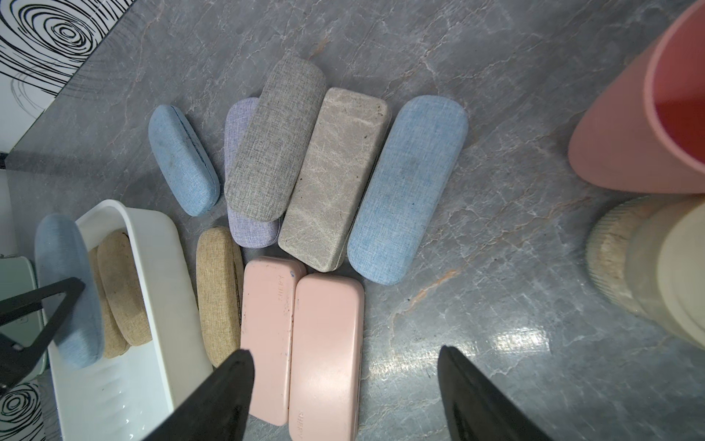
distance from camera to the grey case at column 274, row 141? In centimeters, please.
Approximately 23.4cm.
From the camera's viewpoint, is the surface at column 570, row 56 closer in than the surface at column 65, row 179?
Yes.
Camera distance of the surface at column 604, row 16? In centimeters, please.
Approximately 18.9cm.
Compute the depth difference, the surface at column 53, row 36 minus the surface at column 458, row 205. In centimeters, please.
Approximately 24.2cm.
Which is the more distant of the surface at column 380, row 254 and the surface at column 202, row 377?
The surface at column 202, row 377.
